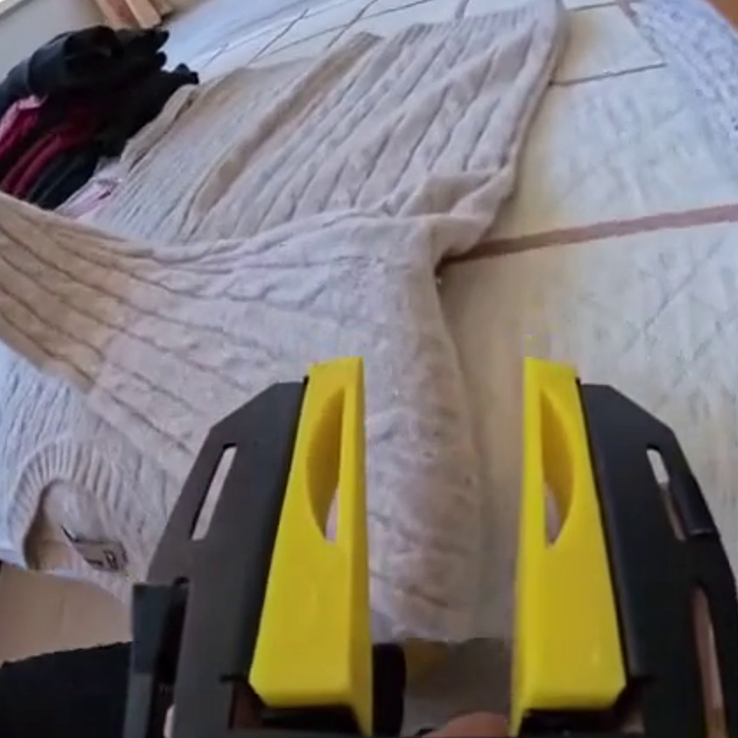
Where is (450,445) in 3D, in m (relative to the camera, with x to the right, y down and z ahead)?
(0.031, 0.029, 0.184)

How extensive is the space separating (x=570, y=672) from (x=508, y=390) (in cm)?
15.4

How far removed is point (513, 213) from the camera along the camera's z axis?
9.92 inches

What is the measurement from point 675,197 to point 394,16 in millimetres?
569

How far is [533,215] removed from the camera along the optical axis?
0.805 ft

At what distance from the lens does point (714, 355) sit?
0.537 ft

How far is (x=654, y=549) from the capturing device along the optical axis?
65 mm

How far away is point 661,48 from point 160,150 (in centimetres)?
55.4

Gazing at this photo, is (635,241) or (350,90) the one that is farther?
(350,90)

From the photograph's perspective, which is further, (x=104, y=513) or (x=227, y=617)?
(x=104, y=513)

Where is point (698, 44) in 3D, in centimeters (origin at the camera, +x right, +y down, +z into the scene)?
(16.6, -18.3, 19.7)

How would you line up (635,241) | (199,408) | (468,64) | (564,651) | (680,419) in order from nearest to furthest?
(564,651), (680,419), (635,241), (199,408), (468,64)

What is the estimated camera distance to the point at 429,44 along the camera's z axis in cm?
43.1

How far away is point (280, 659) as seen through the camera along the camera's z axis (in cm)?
6.0

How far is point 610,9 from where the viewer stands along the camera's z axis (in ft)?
1.288

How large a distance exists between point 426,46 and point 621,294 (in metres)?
0.373

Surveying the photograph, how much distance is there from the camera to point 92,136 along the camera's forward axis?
556 mm

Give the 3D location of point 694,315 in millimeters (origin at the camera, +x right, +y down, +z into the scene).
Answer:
(133, -26, 175)

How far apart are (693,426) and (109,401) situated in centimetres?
32.6

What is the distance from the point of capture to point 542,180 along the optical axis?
0.259 m

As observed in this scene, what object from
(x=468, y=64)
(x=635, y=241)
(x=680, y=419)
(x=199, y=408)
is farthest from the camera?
(x=468, y=64)

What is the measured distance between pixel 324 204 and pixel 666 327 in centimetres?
22.1

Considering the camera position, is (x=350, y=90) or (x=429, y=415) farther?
(x=350, y=90)
